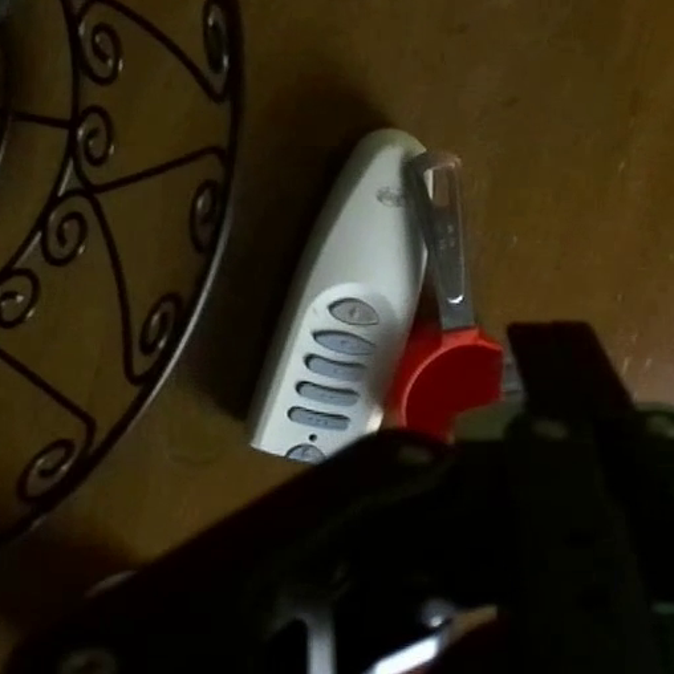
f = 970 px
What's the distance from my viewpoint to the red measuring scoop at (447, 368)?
around 377 millimeters
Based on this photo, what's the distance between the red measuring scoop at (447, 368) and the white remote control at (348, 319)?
around 44 millimeters
